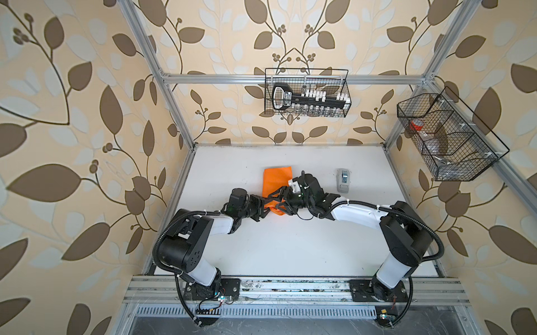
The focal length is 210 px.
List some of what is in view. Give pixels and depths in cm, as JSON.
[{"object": "grey tape dispenser", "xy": [342, 175], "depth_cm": 102.1}]
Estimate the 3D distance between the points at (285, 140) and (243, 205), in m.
0.590
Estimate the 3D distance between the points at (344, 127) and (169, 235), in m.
1.006
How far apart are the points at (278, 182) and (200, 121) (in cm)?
56.3
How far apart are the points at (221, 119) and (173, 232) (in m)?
0.763
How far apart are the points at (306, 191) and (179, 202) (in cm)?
65.1
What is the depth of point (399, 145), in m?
1.170
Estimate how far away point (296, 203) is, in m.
0.754
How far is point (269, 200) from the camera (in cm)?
83.9
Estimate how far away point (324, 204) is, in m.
0.661
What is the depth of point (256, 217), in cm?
84.3
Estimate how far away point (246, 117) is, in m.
1.112
